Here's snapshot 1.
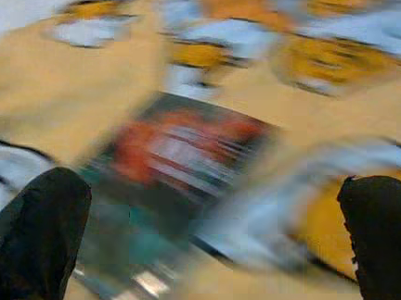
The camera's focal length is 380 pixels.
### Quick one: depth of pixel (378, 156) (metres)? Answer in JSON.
{"estimate_m": 0.315}

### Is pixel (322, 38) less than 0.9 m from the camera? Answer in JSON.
{"estimate": true}

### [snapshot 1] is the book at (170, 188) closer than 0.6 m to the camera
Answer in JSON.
{"estimate": true}

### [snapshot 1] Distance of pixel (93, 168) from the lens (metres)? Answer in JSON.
{"estimate_m": 0.342}

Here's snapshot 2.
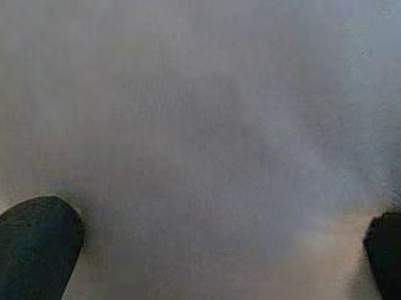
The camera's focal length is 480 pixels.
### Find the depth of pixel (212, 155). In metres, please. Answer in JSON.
{"estimate_m": 0.098}

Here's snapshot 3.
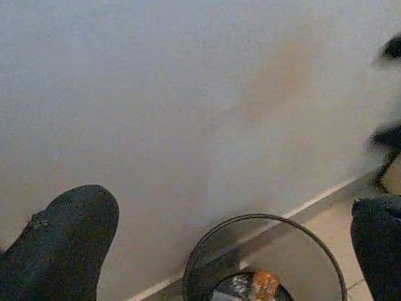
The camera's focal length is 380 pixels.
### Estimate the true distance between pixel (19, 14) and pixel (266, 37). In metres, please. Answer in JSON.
{"estimate_m": 0.221}

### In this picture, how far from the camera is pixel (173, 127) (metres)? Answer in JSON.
{"estimate_m": 0.390}

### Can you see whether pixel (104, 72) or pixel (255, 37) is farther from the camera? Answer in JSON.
{"estimate": "pixel (255, 37)"}

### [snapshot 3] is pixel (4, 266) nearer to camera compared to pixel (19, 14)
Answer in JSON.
{"estimate": true}

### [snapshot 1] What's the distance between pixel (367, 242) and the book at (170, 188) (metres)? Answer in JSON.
{"estimate_m": 0.234}

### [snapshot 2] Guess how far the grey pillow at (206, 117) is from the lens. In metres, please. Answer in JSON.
{"estimate_m": 0.100}

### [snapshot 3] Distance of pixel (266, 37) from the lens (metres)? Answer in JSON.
{"estimate_m": 0.367}

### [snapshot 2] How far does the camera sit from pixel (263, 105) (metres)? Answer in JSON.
{"estimate_m": 0.098}

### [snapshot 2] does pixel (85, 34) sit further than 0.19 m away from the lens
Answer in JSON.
{"estimate": false}

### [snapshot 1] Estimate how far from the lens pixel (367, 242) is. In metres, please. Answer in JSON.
{"estimate_m": 0.089}

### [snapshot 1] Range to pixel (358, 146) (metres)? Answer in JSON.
{"estimate_m": 0.326}

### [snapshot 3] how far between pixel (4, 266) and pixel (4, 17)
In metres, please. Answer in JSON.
{"estimate_m": 0.197}

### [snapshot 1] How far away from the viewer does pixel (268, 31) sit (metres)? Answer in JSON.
{"estimate_m": 0.512}

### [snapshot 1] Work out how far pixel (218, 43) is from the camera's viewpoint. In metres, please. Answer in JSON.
{"estimate_m": 0.497}

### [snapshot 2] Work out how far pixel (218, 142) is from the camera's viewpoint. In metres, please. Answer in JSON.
{"estimate_m": 0.099}

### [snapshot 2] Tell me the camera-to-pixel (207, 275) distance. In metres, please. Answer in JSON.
{"estimate_m": 0.095}

